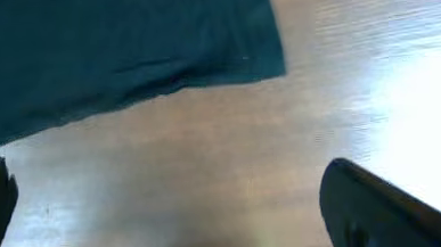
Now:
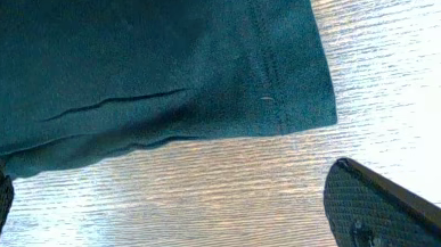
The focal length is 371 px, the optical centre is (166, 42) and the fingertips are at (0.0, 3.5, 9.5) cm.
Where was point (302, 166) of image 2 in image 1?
[268, 104]
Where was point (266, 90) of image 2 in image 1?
[245, 54]
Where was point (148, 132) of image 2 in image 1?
[167, 83]
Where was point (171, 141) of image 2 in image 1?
[183, 89]
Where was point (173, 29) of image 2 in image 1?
[186, 18]
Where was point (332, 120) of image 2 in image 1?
[285, 72]
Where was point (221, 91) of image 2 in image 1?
[216, 55]
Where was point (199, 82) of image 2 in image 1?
[203, 50]
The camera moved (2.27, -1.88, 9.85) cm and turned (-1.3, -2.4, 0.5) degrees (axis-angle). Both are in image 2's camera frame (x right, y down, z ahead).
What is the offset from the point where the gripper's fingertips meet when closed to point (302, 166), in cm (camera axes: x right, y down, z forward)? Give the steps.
In image 1: (268, 104)
Lens distortion: small
Without the rotation = (268, 104) rotated by (1.3, 2.4, -0.5) degrees = (285, 95)
Disparity in y = 95 - 166 = -71 px
Pixels from centre = 95 - 42 = 53 px
Depth = (focal length · move down - pixels from centre · move ahead) / disparity = (371 · (-1.88) - 53 · 9.85) / (-71) = (-697.48 - 522.05) / (-71) = -1219.53 / (-71) = 17.2 cm
Right of the camera = (x - centre x) · depth / focal length = (302 - 166) · 17.2 / 371 = 6.3 cm
Down from the camera = (y - centre y) · depth / focal length = (166 - 42) · 17.2 / 371 = 5.7 cm
From the fingertips = (right, down, depth) - fingertips = (6.3, 5.7, 17.2) - (0.0, 3.5, 9.5) = (6.3, 2.2, 7.7) cm
Would closing now pinch that exact spot? no
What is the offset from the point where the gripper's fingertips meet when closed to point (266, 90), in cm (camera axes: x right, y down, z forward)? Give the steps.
In image 1: (245, 54)
Lens distortion: small
Without the rotation = (245, 54) rotated by (1.3, 2.4, -0.5) degrees = (261, 45)
Disparity in y = 45 - 90 = -45 px
Pixels from centre = 45 - 42 = 3 px
Depth = (focal length · move down - pixels from centre · move ahead) / disparity = (371 · (-1.88) - 3 · 9.85) / (-45) = (-697.48 - 29.55) / (-45) = -727.03 / (-45) = 16.2 cm
Right of the camera = (x - centre x) · depth / focal length = (266 - 166) · 16.2 / 371 = 4.4 cm
Down from the camera = (y - centre y) · depth / focal length = (90 - 42) · 16.2 / 371 = 2.1 cm
From the fingertips = (right, down, depth) - fingertips = (4.4, 2.1, 16.2) - (0.0, 3.5, 9.5) = (4.4, -1.4, 6.7) cm
Would closing now pinch that exact spot? no
